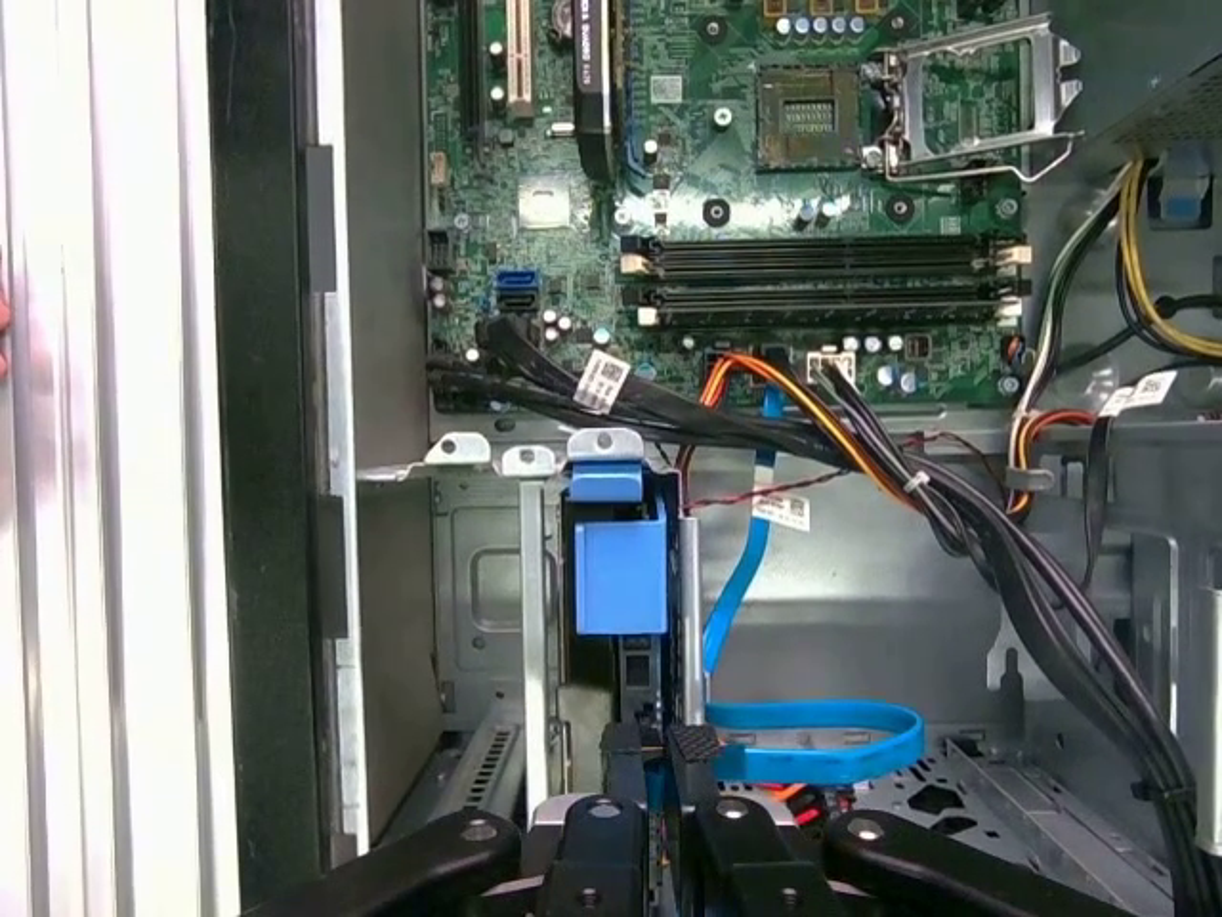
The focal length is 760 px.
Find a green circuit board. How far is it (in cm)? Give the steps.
Pixel: (715, 94)
Edges: (428, 203), (1022, 203)
Span in the image = 1022 - 428 = 594 px
True span: about 24.5 cm
Distance = focal length * true span / span in the image = 760 * 24.5 / 594 = 31.3 cm
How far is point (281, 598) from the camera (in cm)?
16.2
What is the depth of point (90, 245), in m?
0.340
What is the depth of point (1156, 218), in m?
0.317
